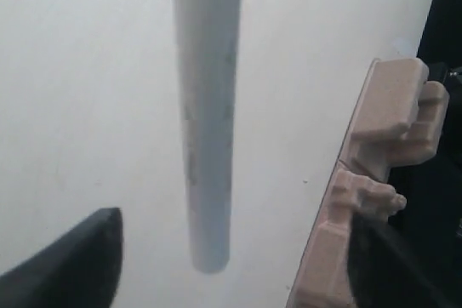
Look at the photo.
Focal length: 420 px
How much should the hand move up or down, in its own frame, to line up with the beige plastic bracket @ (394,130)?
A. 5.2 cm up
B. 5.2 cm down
B.
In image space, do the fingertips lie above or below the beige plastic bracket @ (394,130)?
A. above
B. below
B.
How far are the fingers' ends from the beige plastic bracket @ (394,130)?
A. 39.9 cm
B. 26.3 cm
B.
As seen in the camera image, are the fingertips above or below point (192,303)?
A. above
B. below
A.
